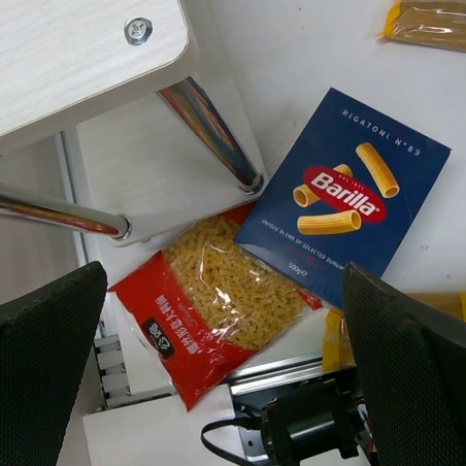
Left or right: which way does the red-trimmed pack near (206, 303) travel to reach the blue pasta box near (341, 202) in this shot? Right.
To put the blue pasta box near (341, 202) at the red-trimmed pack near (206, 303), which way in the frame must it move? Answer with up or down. Down.
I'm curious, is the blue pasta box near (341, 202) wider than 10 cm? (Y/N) Y.
